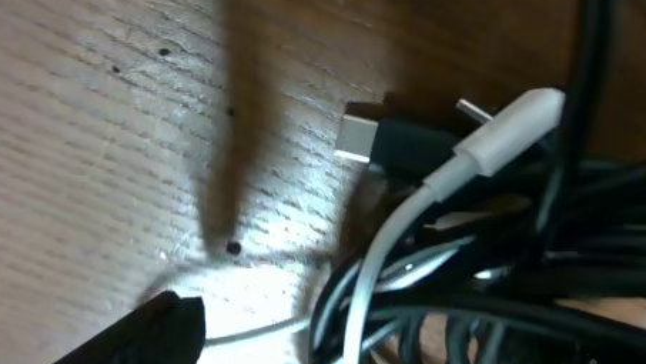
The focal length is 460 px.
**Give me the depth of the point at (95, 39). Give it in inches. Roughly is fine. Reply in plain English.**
The range from the camera to the point at (95, 39) is 3 in.

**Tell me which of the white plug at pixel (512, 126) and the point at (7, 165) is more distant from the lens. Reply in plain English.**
Of the white plug at pixel (512, 126) and the point at (7, 165), the one sitting further away is the point at (7, 165).

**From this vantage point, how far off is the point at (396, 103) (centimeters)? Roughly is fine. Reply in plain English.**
From the viewpoint of this photo, the point at (396, 103) is 9 cm away.

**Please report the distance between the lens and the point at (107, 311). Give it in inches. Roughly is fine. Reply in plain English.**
The camera sees the point at (107, 311) at a depth of 5 in.

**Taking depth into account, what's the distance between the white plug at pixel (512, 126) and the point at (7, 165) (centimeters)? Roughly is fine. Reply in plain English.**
As the crow flies, the white plug at pixel (512, 126) to the point at (7, 165) is 10 cm.

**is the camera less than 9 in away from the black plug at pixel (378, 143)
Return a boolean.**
True

